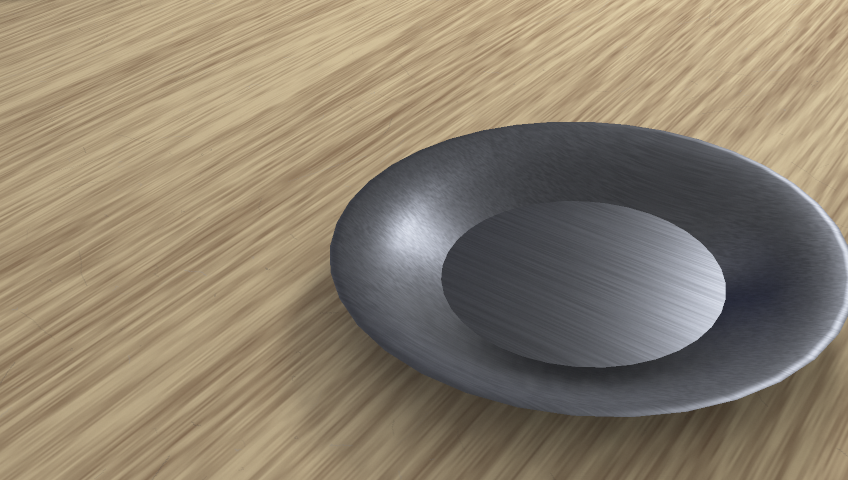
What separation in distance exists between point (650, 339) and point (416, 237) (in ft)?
0.305

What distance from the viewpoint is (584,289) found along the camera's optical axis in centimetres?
32.9

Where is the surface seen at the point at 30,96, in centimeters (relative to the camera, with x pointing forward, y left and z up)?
(49.0, 20.1, 7.3)

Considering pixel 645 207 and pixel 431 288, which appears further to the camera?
pixel 645 207

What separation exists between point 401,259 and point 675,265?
97mm

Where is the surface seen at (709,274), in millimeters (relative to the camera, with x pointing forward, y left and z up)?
(333, -99, -12)

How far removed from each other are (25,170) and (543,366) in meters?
0.259

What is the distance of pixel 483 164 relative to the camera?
1.261 ft

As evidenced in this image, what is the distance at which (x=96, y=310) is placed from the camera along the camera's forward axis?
0.337 meters

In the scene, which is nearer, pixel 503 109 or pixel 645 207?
pixel 645 207

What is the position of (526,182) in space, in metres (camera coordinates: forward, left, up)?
(0.382, -0.041, 0.023)

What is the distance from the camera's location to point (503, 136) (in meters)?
0.394

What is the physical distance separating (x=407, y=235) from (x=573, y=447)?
10.8 cm

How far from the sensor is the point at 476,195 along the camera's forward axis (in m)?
0.375

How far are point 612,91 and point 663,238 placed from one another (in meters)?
0.135

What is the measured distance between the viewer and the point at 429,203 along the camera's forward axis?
0.366m

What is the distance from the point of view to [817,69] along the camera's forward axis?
0.479 meters

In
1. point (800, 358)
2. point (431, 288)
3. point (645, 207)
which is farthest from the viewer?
point (645, 207)

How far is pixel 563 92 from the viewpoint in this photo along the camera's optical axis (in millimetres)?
468

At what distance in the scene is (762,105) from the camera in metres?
0.448

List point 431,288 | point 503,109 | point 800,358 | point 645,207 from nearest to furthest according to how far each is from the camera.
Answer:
point 800,358 → point 431,288 → point 645,207 → point 503,109

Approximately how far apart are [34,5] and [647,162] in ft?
1.371
